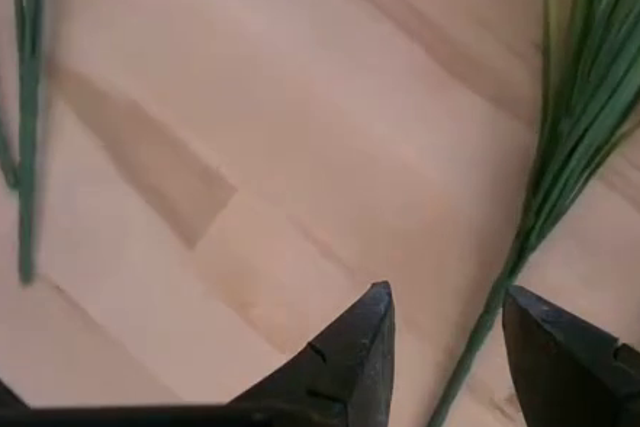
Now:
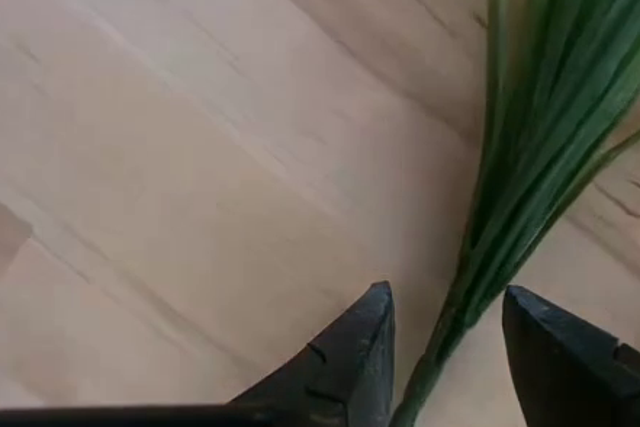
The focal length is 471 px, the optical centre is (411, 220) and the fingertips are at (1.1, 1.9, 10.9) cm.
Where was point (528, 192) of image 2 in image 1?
[569, 156]
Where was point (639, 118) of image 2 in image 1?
out of view
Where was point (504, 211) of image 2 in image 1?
[552, 170]
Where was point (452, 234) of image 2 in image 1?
[518, 191]
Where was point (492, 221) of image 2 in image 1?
[545, 178]
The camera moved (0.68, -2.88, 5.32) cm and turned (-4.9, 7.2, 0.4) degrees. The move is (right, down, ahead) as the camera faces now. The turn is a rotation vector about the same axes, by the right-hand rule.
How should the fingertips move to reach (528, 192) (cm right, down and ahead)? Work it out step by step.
Match in image 1: (569, 156)
Lens distortion: small
Without the rotation = (569, 156) rotated by (4.9, -7.2, -0.4) degrees = (507, 116)
Shift in y = 116 - 192 = -76 px
Pixels from centre = 116 - 220 = -104 px
Depth = (focal length * move down - pixels from centre * move ahead) / shift = (471 * (-2.88) - (-104) * 5.32) / (-76) = (-1356.48 - (-553.28)) / (-76) = -803.2 / (-76) = 10.6 cm
Right of the camera = (x - centre x) * depth / focal length = (528 - 411) * 10.6 / 471 = 2.6 cm
Down from the camera = (y - centre y) * depth / focal length = (192 - 220) * 10.6 / 471 = -0.6 cm
From the fingertips = (right, down, depth) - fingertips = (2.6, -0.6, 10.6) - (1.1, 1.9, 10.9) = (1.5, -2.5, -0.3) cm
Would the fingertips close on that exact spot? no
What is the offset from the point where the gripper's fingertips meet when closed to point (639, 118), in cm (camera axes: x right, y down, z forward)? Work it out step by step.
Match in image 1: out of view, so can't triangulate
Depth ≈ 11.3 cm
Right of the camera = (x - centre x) * depth / focal length = (639 - 411) * 11.3 / 471 = 5.5 cm
Down from the camera = (y - centre y) * depth / focal length = (118 - 220) * 11.3 / 471 = -2.4 cm
From the fingertips = (right, down, depth) - fingertips = (5.5, -2.4, 11.3) - (1.1, 1.9, 10.9) = (4.4, -4.3, 0.4) cm
Would the fingertips close on that exact spot? no
